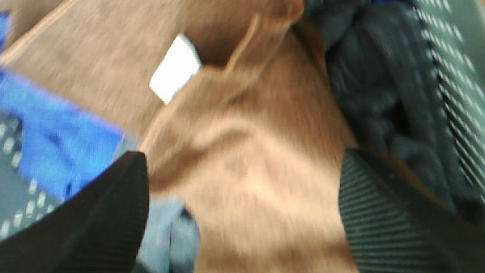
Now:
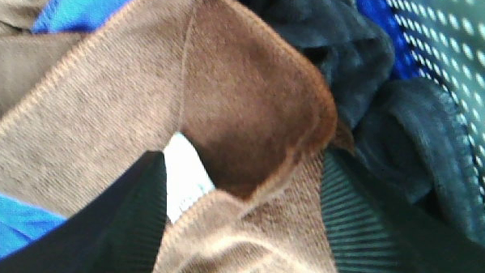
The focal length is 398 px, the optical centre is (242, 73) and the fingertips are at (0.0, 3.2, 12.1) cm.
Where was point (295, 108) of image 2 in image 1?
[275, 11]
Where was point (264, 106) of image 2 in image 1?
[250, 11]
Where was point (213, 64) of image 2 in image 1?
out of view
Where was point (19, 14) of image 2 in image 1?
out of view
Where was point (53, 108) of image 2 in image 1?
[79, 18]
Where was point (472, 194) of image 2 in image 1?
[434, 105]
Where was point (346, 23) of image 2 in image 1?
out of view
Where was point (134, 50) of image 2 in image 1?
out of view
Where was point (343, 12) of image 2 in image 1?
out of view
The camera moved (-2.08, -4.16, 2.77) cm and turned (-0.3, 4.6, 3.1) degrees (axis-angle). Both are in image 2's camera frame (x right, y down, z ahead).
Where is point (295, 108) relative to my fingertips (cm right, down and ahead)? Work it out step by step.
In image 1: (275, 11)
Lens distortion: small
With the camera's turn undone = (275, 11) rotated by (0.3, -4.6, -3.1) degrees = (240, 8)
Parallax in y = 8 − 108 = -100 px
Pixels from centre = 8 − 73 = -65 px
Depth = (focal length × move down − pixels from centre × move ahead) / parallax = (398 × (-4.16) − (-65) × 2.77) / (-100) = (-1655.68 − (-180.05)) / (-100) = -1475.63 / (-100) = 14.8 cm
Right of the camera = (x − centre x) × depth / focal length = (295 − 242) × 14.8 / 398 = 2.0 cm
Down from the camera = (y − centre y) × depth / focal length = (108 − 73) × 14.8 / 398 = 1.3 cm
Offset = (right, down, depth) − fingertips = (2.0, 1.3, 14.8) − (0.0, 3.2, 12.1) = (2.0, -1.9, 2.7) cm
Would closing now pinch that exact spot? no
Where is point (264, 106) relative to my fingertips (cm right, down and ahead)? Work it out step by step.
In image 1: (250, 11)
Lens distortion: small
With the camera's turn undone = (250, 11) rotated by (0.3, -4.6, -3.1) degrees = (215, 9)
Parallax in y = 9 − 106 = -97 px
Pixels from centre = 9 − 73 = -64 px
Depth = (focal length × move down − pixels from centre × move ahead) / parallax = (398 × (-4.16) − (-64) × 2.77) / (-97) = (-1655.68 − (-177.28)) / (-97) = -1478.4 / (-97) = 15.2 cm
Right of the camera = (x − centre x) × depth / focal length = (264 − 242) × 15.2 / 398 = 0.8 cm
Down from the camera = (y − centre y) × depth / focal length = (106 − 73) × 15.2 / 398 = 1.3 cm
Offset = (right, down, depth) − fingertips = (0.8, 1.3, 15.2) − (0.0, 3.2, 12.1) = (0.8, -1.9, 3.1) cm
Would closing now pinch that exact spot? no
